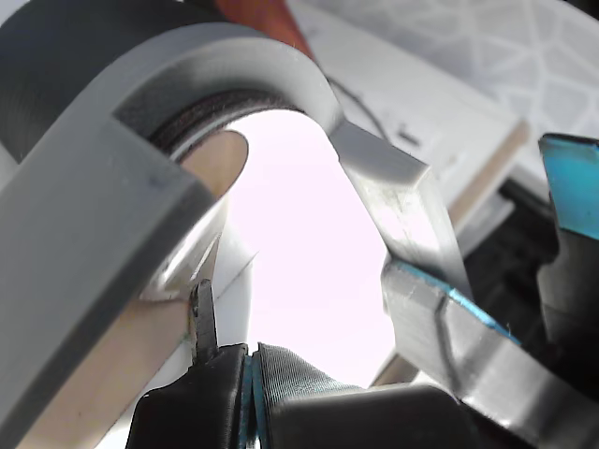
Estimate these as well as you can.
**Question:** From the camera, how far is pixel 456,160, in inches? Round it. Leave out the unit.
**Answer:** 71

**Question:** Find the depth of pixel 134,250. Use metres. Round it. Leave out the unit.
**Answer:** 0.07

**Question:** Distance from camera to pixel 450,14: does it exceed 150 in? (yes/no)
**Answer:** no

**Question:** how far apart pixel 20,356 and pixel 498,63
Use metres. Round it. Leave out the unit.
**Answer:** 2.37

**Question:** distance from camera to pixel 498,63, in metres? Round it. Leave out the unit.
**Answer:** 2.23

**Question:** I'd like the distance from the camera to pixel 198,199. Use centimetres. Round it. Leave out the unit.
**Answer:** 8

